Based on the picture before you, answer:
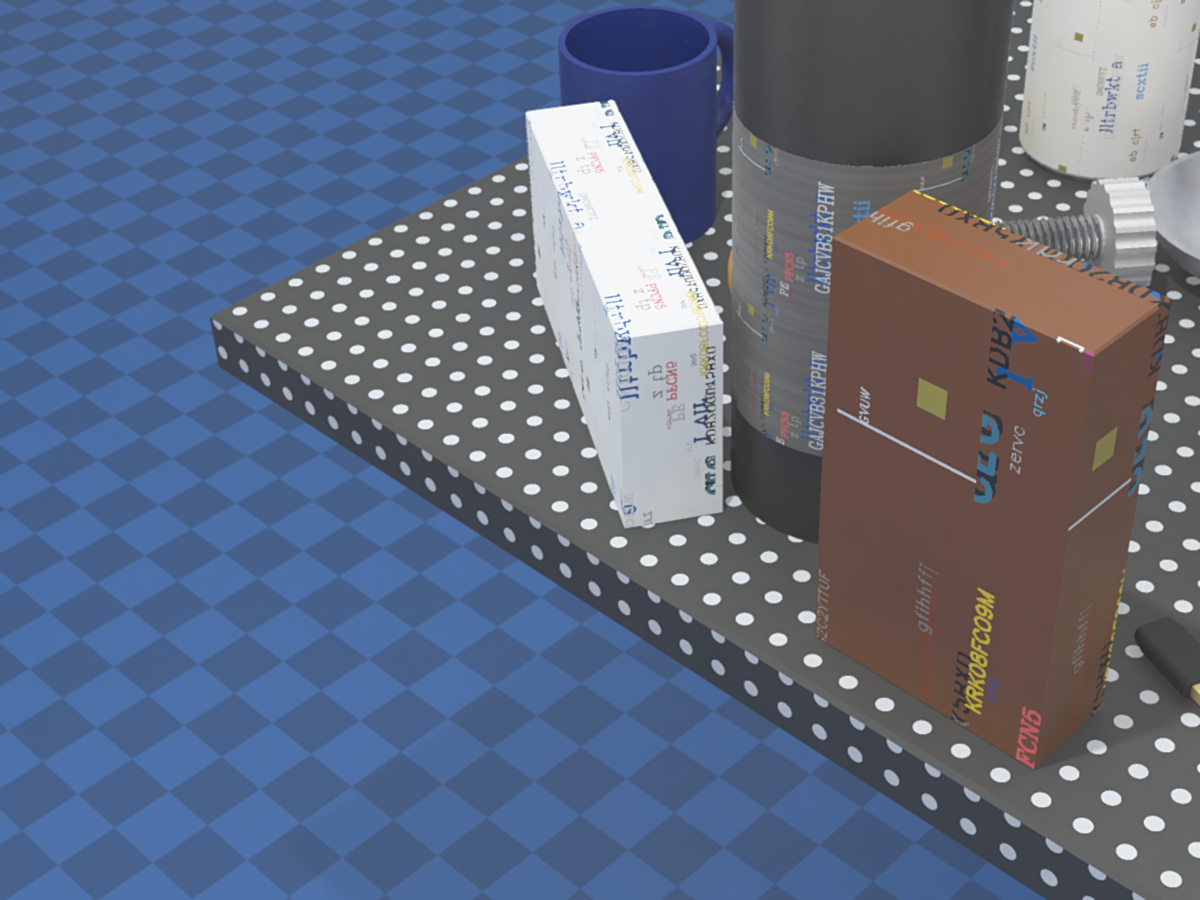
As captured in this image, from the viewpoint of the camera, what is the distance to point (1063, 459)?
21.08 inches

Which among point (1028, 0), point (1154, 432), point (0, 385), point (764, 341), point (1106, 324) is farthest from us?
point (0, 385)

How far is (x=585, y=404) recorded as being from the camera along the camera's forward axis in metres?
0.753

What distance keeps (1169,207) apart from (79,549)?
1.161 m

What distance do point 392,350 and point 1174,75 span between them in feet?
1.211

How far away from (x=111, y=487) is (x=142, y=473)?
1.27 inches

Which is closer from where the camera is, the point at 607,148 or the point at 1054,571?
the point at 1054,571

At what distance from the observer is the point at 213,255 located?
6.984ft

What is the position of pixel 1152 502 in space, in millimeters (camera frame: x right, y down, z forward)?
(202, 19, 709)

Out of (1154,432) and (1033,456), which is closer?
(1033,456)

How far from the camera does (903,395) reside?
57.1 centimetres

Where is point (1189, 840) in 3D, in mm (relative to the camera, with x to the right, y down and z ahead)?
(177, 117, 582)

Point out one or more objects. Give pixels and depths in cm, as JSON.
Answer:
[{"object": "box", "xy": [981, 466], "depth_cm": 56.0}]

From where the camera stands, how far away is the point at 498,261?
0.857m

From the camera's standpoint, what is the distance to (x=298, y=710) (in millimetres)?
1564

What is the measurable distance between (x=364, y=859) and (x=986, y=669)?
91.9cm

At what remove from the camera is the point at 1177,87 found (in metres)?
0.868

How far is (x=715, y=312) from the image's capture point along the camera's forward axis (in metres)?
0.665
